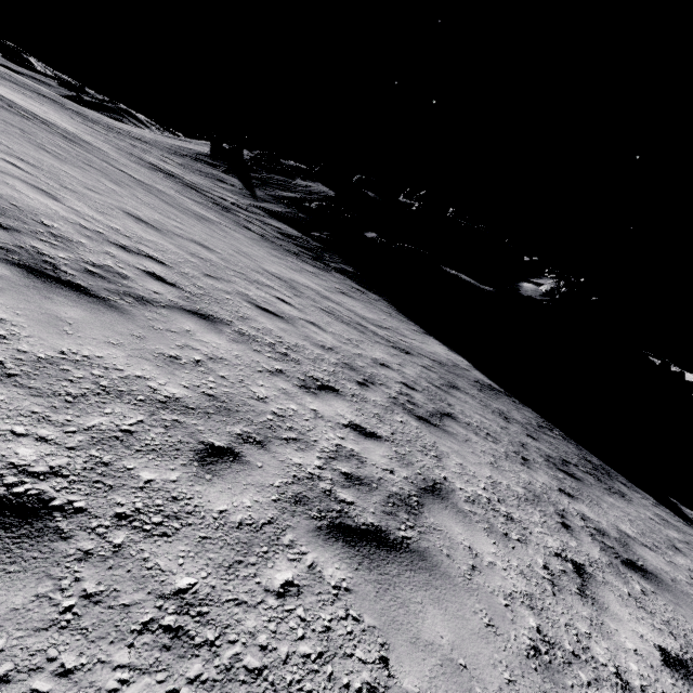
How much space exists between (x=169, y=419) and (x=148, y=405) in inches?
8.1

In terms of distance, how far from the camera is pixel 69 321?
3.23 meters

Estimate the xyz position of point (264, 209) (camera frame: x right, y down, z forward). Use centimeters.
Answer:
(-677, -1134, 2869)

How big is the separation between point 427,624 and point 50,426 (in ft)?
9.06

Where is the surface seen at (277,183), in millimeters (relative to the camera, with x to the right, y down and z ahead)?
(-7925, -18783, 39938)

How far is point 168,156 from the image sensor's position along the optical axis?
102ft

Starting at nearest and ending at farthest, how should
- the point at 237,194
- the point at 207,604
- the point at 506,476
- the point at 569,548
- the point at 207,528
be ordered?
the point at 207,604 < the point at 207,528 < the point at 569,548 < the point at 506,476 < the point at 237,194

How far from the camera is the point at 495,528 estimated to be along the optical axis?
4.25m

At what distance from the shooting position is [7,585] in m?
1.37

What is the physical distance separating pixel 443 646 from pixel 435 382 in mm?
9267

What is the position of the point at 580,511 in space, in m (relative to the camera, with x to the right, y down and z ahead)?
(4.74, 3.34, 7.00)

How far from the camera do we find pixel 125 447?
2.30m

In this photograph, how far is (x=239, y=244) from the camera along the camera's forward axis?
14.7 meters

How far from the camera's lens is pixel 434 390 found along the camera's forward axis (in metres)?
10.0

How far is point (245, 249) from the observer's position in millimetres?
14211

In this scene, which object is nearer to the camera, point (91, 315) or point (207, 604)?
point (207, 604)

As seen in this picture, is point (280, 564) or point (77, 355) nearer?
point (280, 564)

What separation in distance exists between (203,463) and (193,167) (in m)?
36.0

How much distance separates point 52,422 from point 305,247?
22934 mm

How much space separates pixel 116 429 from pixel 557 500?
760cm

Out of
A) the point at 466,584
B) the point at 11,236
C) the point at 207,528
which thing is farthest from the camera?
the point at 11,236

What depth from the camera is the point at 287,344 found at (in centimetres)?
635

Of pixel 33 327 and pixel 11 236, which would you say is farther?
pixel 11 236
